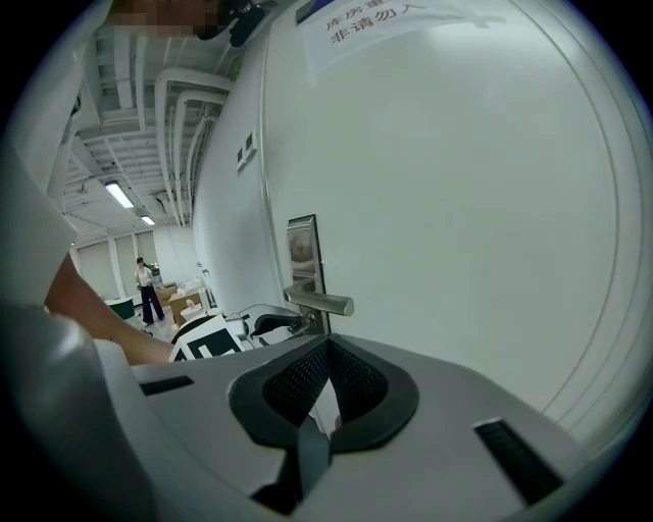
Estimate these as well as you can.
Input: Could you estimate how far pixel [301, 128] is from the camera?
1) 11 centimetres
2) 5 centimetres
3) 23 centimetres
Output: 3
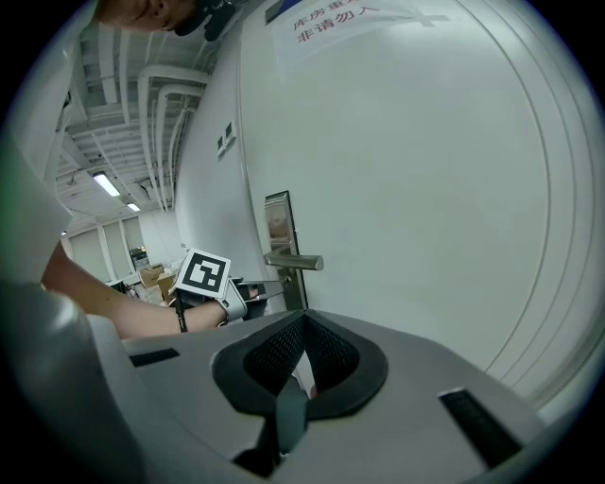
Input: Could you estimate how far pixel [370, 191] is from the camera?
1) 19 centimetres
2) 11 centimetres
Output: 1
